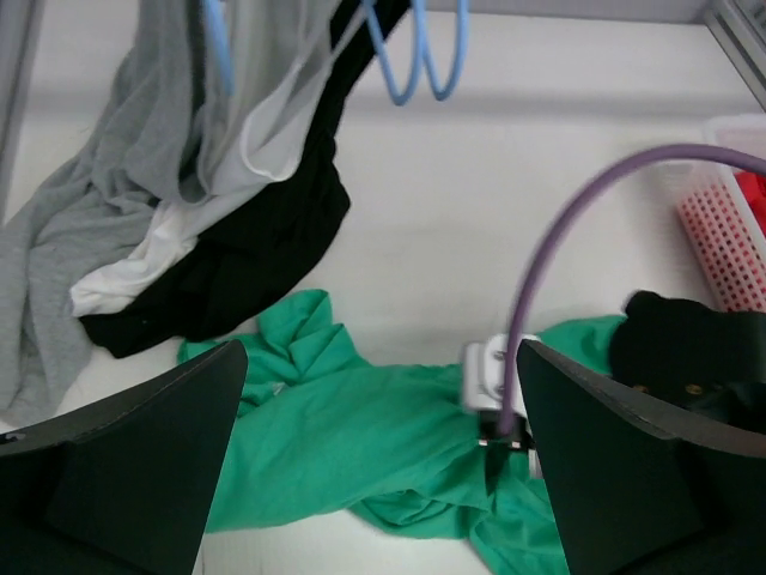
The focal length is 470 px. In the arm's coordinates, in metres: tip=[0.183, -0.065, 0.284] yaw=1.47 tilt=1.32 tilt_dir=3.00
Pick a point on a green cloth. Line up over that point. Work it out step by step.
Green cloth: at (336, 431)
Spot straight below the gripper: (340, 441)
Offset right in the image ≈ -0.003 m
Offset up in the image ≈ 0.007 m
Image right, in the arm's axes = (cos(yaw), sin(yaw)) = (cos(1.47), sin(1.47)) = (0.101, 0.995)
Image up, in the arm's axes = (-sin(yaw), cos(yaw)) = (-0.995, 0.101)
Move = offset right × image right + offset up × image up = -0.003 × (0.101, 0.995) + 0.007 × (-0.995, 0.101) = (-0.007, -0.002) m
Goal = tip + move = (0.183, -0.065) + (-0.007, -0.002) = (0.176, -0.067) m
Length of the move = √((-0.007)² + (-0.002)²) = 0.007 m
Lined up before moving (within 0.02 m)? 0.007 < 0.02, so yes
